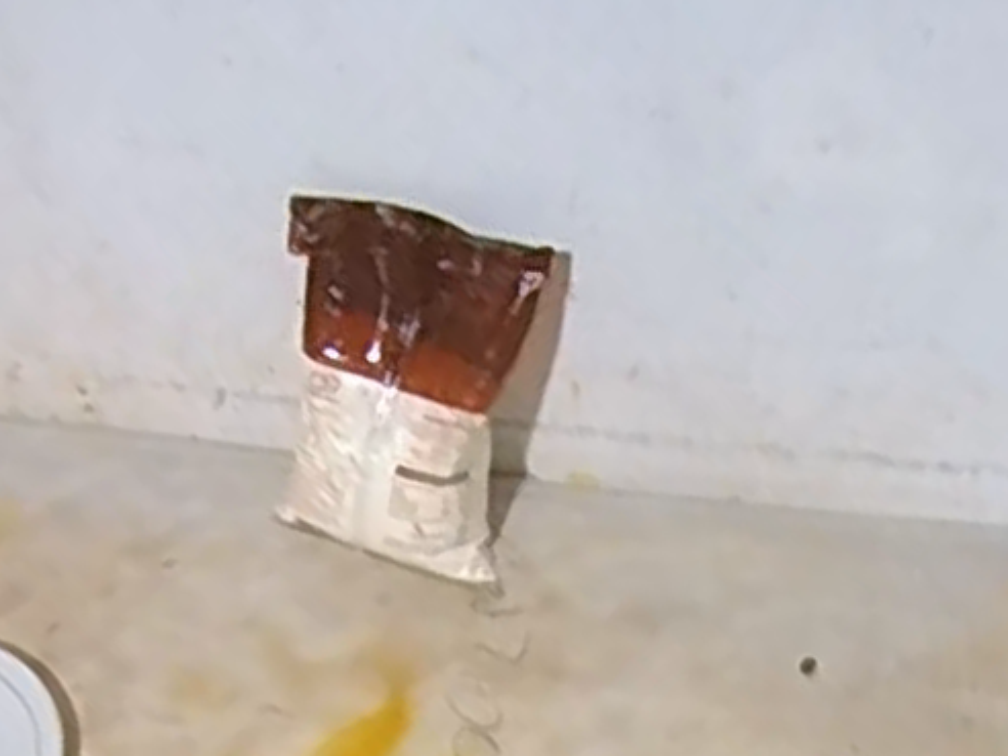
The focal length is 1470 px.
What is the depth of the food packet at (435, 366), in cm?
96.5
